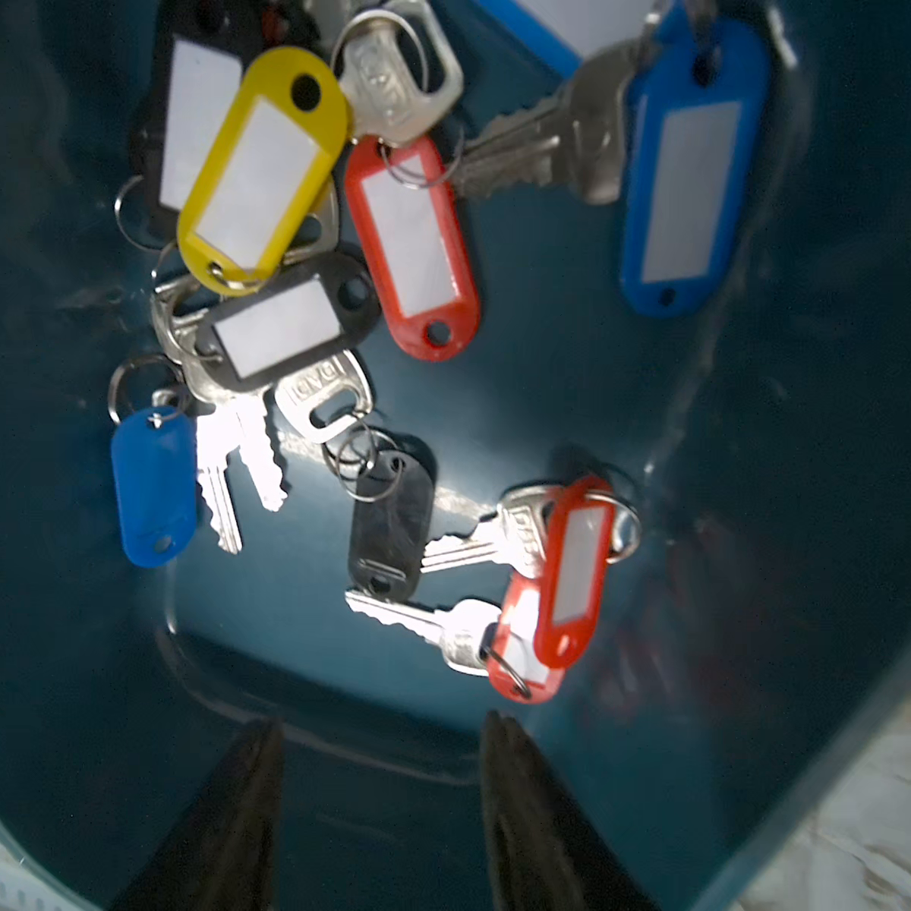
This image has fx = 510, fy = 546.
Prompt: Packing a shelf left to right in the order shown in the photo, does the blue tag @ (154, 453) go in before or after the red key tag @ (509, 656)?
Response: before

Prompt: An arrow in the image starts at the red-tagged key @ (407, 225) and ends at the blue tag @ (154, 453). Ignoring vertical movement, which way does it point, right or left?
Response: left

